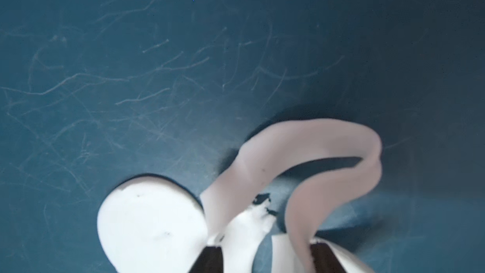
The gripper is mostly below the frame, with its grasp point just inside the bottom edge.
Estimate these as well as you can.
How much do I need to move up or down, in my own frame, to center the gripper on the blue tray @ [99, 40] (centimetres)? up by 6.2 cm
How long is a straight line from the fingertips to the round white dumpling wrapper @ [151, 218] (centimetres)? 7.2 cm
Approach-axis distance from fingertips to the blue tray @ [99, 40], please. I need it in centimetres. 6.3 cm
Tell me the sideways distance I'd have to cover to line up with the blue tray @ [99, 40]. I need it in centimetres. left by 7.9 cm
